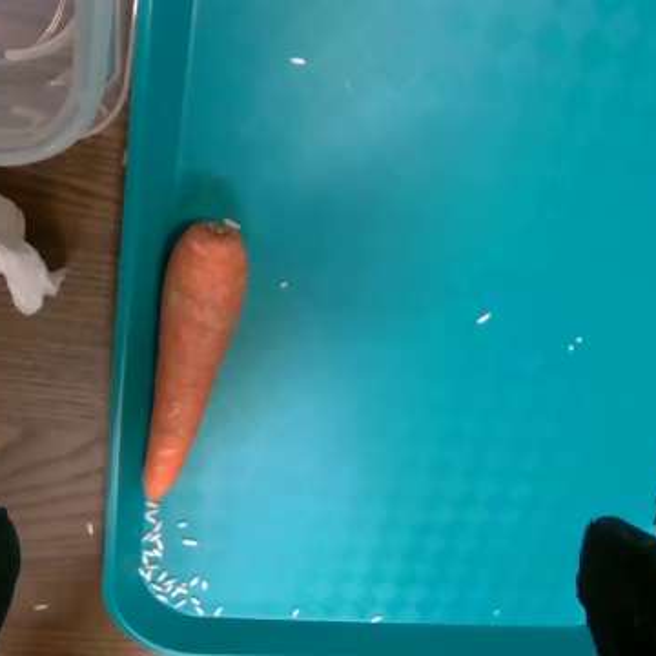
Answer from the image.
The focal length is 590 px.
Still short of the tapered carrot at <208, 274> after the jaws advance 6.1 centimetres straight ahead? Yep
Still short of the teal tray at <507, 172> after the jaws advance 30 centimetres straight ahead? Nope
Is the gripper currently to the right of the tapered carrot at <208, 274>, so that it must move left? Yep
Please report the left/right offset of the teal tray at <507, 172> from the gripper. I'd say 3.2 inches to the right.
